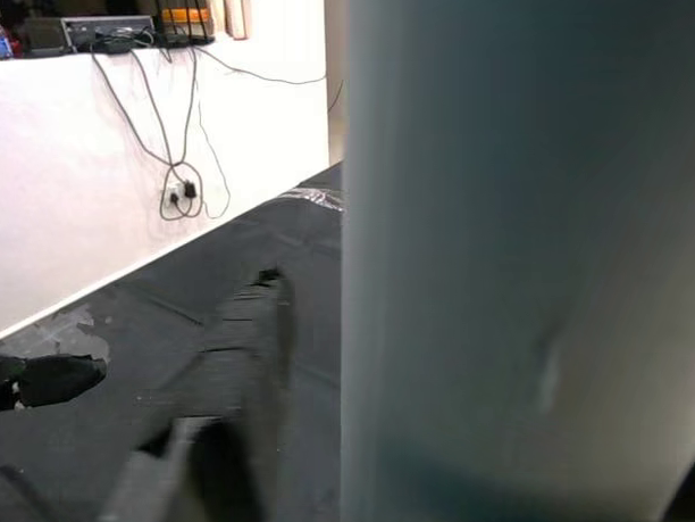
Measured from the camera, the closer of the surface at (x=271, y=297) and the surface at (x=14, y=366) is the surface at (x=271, y=297).
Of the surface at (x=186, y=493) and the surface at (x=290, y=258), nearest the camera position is the surface at (x=186, y=493).
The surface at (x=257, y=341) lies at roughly 2.9 in from the camera.
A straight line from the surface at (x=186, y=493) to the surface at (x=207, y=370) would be 0.6 in long.
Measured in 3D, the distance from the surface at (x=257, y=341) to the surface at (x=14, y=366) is 11.9 in.
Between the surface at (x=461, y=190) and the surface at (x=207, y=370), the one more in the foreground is the surface at (x=461, y=190).
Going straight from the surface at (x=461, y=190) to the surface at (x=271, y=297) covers 2.4 in.
